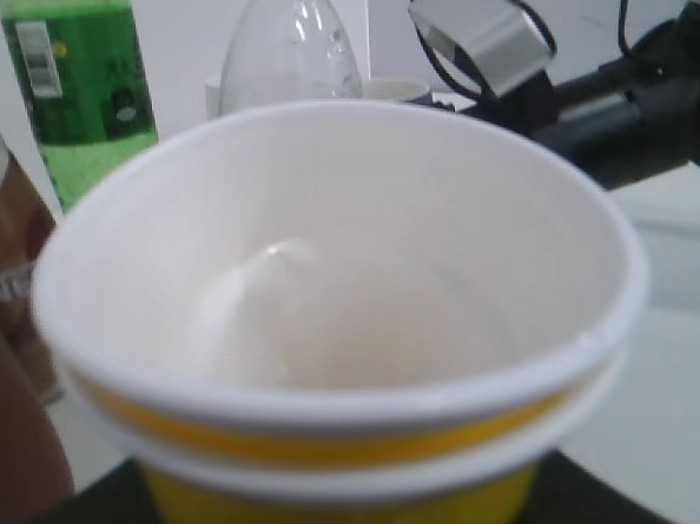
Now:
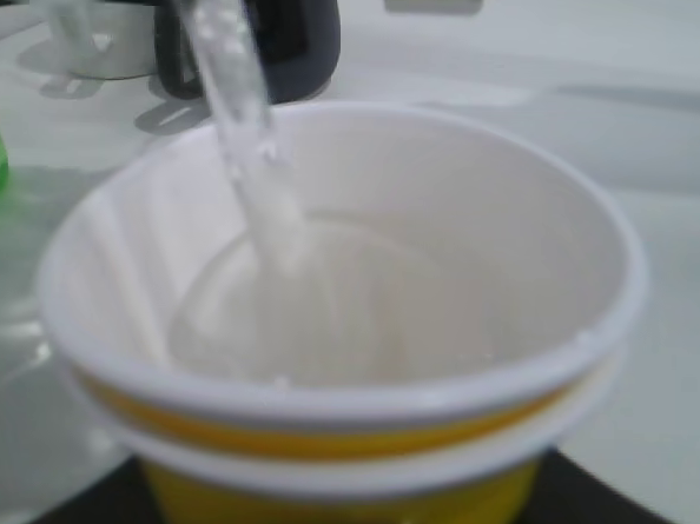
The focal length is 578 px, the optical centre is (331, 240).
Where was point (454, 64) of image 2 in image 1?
hidden
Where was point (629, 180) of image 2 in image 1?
[689, 303]
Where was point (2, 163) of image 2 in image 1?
hidden
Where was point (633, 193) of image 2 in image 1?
[692, 313]
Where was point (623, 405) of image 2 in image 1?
[664, 475]
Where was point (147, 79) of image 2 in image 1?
hidden
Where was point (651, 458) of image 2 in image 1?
[683, 515]
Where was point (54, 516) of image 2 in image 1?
on the gripper
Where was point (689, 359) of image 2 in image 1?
out of view
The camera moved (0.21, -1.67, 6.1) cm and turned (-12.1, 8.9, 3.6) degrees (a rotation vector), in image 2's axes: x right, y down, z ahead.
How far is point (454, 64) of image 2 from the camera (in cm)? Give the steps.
Same point in image 1: hidden, so can't triangulate
Estimated depth ~ 35.5 cm
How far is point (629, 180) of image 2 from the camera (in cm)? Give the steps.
Same point in image 1: (689, 303)
Lens distortion: small
Without the rotation = (689, 303) rotated by (12.1, -8.9, -3.6) degrees = (575, 162)
Shift in x = 575 - 629 = -54 px
Pixels from centre = 575 - 331 = 244 px
Depth = (focal length * move right - pixels from centre * move ahead) / shift = (578 * 0.21 - 244 * 6.1) / (-54) = (121.38 - 1488.4) / (-54) = -1367.02 / (-54) = 25.3 cm
